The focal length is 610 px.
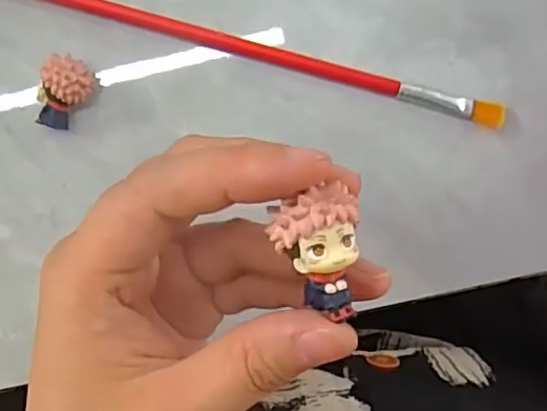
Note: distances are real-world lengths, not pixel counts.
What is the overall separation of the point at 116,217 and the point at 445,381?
153 mm

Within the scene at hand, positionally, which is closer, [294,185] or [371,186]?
[294,185]

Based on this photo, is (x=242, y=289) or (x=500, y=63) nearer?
(x=242, y=289)

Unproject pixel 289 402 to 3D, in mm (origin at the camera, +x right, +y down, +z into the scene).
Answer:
(5, 72, 222)

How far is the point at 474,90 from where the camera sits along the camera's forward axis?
0.881 feet

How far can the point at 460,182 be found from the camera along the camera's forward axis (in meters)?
0.268

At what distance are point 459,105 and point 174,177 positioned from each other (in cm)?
16.6

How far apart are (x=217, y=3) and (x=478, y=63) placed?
0.112m

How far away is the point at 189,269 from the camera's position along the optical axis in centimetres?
16.9

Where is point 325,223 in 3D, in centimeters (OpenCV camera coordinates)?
(1.1, 0.4, 13.5)

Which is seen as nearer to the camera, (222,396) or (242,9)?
(222,396)

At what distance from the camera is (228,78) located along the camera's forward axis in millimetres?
254

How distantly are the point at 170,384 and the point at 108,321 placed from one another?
0.069 ft

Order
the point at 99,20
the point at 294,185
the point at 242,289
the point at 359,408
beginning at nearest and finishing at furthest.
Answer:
the point at 294,185, the point at 242,289, the point at 359,408, the point at 99,20

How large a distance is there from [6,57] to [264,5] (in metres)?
0.111

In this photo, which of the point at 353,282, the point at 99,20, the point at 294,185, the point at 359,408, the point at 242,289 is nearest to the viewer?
the point at 294,185

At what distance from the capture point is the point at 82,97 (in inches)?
9.58

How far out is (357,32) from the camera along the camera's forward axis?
0.263m

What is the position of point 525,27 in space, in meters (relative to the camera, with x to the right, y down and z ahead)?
(0.101, -0.072, 0.263)

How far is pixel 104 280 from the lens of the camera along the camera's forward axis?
14.0 centimetres

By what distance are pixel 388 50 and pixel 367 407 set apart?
14.5 cm

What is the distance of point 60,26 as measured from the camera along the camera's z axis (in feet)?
0.831

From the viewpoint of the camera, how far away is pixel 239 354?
0.141 m
